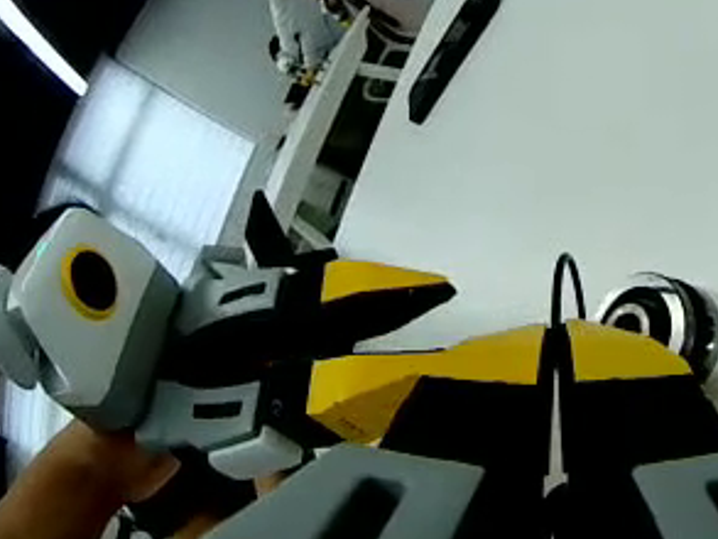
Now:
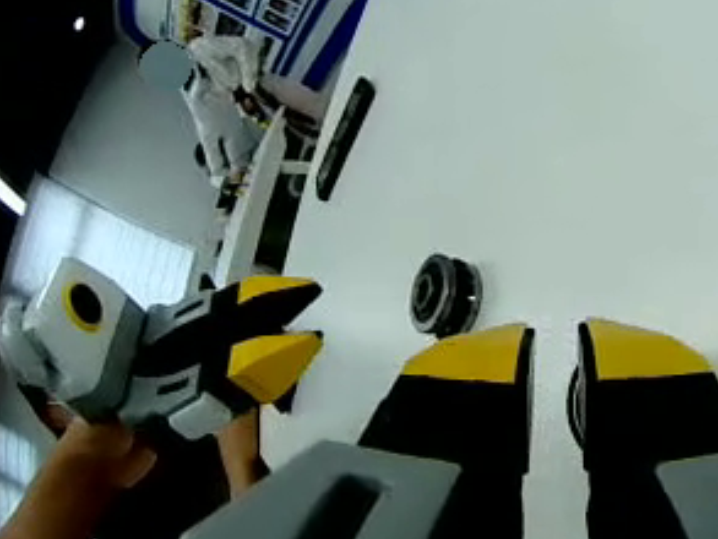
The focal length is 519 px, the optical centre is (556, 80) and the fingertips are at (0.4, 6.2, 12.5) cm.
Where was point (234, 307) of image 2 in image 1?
[314, 304]
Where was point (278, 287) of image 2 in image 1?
[386, 283]
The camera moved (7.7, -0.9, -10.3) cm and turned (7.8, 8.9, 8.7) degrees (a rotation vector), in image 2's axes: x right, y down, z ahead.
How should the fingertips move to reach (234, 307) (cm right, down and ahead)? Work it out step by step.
Same point in image 1: (314, 304)
Lens distortion: large, but it has little effect on this depth
Corrected for the turn = (314, 304) rotated by (-7.8, -8.9, -8.7) degrees = (233, 468)
Shift in y = 468 − 307 = 161 px
Pixels from centre = 468 − 80 = 388 px
Depth = (focal length × move down − pixels from centre × move ahead) / shift = (519 × (-0.9) − 388 × (-10.3)) / 161 = (-467.1 − (-3996.4)) / 161 = 3529.3 / 161 = 21.9 cm
Right of the camera ≈ -17.2 cm
Down from the camera ≈ 12.2 cm
Offset = (right, down, depth) − fingertips = (-17.2, 12.2, 21.9) − (0.4, 6.2, 12.5) = (-17.6, 6.0, 9.4) cm
Would the fingertips close on that exact spot? no
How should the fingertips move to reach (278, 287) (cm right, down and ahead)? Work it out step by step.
Same point in image 1: (386, 283)
Lens distortion: too large to triangulate
Depth by eye ≈ 21.7 cm
Right of the camera ≈ -13.9 cm
Down from the camera ≈ 10.4 cm
Offset = (right, down, depth) − fingertips = (-13.9, 10.4, 21.7) − (0.4, 6.2, 12.5) = (-14.3, 4.2, 9.2) cm
Would the fingertips close on that exact spot? no
